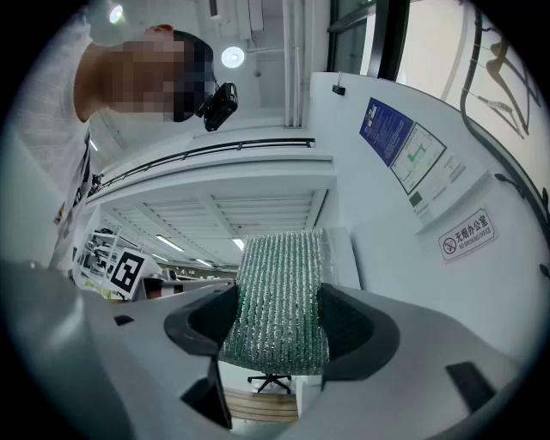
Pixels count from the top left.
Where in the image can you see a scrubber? (279, 301)
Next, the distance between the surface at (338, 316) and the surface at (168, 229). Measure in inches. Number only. 162.9
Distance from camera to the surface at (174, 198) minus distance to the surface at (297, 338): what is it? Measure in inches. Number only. 66.2
